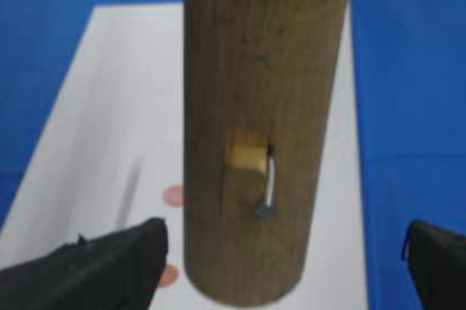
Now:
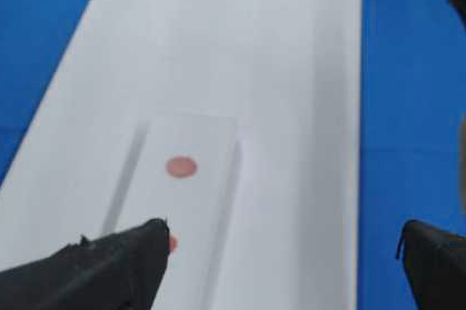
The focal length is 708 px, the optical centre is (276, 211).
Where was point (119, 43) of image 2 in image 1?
[112, 81]
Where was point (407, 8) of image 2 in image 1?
[398, 15]
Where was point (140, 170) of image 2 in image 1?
[137, 202]
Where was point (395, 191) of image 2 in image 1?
[399, 199]
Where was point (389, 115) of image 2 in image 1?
[388, 122]
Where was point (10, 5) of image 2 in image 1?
[4, 54]
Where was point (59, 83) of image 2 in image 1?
[54, 126]
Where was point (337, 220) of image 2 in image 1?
[341, 234]
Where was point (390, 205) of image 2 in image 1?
[395, 213]
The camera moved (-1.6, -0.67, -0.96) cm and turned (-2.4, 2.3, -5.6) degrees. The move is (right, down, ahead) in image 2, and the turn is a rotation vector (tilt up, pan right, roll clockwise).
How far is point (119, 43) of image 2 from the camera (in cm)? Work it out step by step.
Same point in image 1: (112, 81)
Lens distortion: small
Corrected for the turn = (112, 81) rotated by (2.4, -2.3, 5.6) degrees = (95, 32)
Shift in x = 95 - 119 = -24 px
Pixels from centre = 95 - 276 = -181 px
Depth = (focal length * move right - pixels from centre * move ahead) / shift = (708 * (-1.6) - (-181) * (-0.96)) / (-24) = (-1132.8 - 173.76) / (-24) = -1306.56 / (-24) = 54.4 cm
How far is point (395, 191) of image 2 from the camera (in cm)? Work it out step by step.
Same point in image 1: (399, 199)
Lens distortion: small
Corrected for the turn = (399, 199) rotated by (2.4, -2.3, 5.6) degrees = (372, 180)
Shift in x = 372 - 395 = -23 px
Pixels from centre = 372 - 276 = 96 px
Depth = (focal length * move right - pixels from centre * move ahead) / shift = (708 * (-1.6) - 96 * (-0.96)) / (-23) = (-1132.8 - (-92.16)) / (-23) = -1040.64 / (-23) = 45.2 cm
